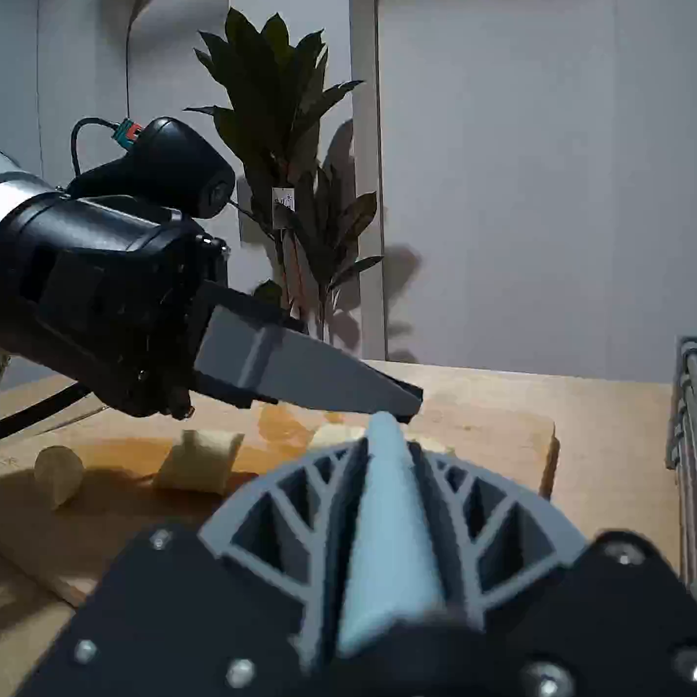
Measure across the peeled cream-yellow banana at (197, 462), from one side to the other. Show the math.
Actual span: about 3.4 cm
Edge pixels: (194, 492), (202, 430)
Span in pixels = sqrt((202 - 194)^2 + (492 - 430)^2) = 63 px
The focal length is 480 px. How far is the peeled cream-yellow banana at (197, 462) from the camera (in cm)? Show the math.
Depth = focal length * actual span / span in pixels = 480 * 3.4 / 63 = 25.9 cm
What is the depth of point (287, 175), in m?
1.607
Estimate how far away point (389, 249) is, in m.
1.756
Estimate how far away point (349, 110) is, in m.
1.500
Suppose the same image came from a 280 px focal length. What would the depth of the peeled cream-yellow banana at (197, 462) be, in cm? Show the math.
Depth = focal length * actual span / span in pixels = 280 * 3.4 / 63 = 15.1 cm
